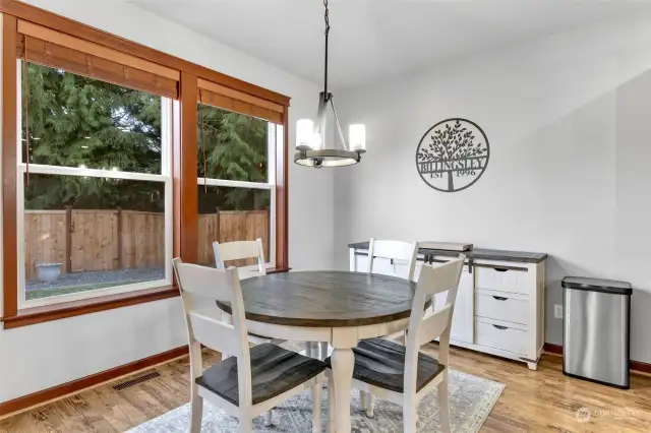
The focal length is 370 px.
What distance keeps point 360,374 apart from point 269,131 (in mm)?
2817

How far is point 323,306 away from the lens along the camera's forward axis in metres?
1.62

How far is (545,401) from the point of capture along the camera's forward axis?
7.37ft

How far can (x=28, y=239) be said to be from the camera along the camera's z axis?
7.36ft

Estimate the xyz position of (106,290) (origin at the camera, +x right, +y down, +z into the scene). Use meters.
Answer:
(-1.56, 0.52, 2.60)

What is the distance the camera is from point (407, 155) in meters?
3.81

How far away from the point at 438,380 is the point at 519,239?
194 centimetres

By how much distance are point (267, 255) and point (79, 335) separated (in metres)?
1.78

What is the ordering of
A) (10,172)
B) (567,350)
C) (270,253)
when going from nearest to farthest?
1. (10,172)
2. (567,350)
3. (270,253)

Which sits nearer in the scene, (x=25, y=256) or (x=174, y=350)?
(x=25, y=256)

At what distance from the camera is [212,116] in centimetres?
327

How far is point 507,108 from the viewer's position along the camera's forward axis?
126 inches

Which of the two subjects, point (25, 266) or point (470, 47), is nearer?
point (25, 266)

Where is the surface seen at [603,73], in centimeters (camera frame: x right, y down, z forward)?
(212, -109, 278)

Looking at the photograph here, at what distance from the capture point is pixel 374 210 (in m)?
4.08

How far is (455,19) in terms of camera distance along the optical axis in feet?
9.00

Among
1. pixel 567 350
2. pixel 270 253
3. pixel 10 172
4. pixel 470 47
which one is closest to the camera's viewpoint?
pixel 10 172

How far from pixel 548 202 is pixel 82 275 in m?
3.58

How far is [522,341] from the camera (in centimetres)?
275

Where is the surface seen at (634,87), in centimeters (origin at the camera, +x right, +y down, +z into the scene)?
(226, -94, 267)

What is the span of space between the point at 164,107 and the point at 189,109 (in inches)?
8.0

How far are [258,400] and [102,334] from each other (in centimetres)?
164

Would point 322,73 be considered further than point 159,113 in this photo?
Yes
